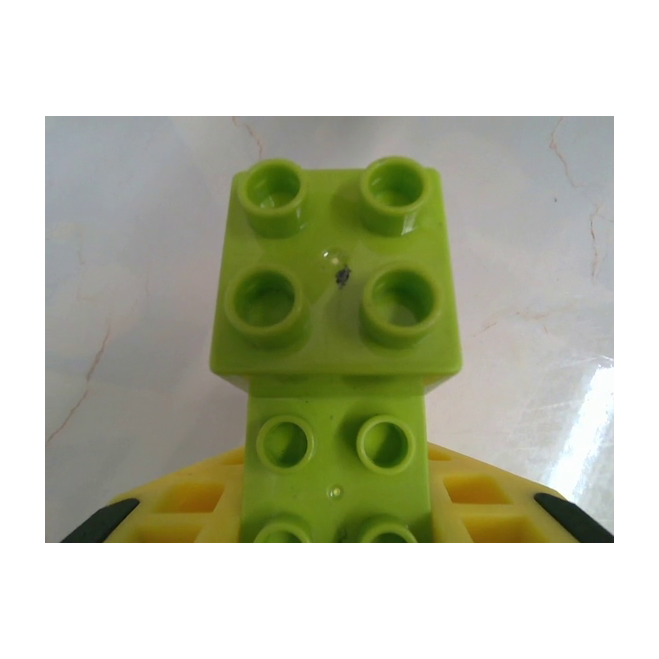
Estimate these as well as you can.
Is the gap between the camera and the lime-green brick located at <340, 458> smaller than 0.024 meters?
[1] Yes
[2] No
2
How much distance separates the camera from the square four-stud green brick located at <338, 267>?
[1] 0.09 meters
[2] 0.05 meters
2
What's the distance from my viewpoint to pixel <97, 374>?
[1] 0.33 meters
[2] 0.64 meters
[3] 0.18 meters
3
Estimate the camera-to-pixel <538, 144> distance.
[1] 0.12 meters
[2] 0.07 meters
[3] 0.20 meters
3
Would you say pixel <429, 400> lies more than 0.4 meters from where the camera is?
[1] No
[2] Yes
1
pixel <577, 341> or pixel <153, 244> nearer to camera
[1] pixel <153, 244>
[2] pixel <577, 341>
2
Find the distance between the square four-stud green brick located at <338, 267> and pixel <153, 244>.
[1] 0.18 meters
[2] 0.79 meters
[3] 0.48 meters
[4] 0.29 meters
1
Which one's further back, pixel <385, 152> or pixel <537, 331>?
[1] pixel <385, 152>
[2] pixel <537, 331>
1
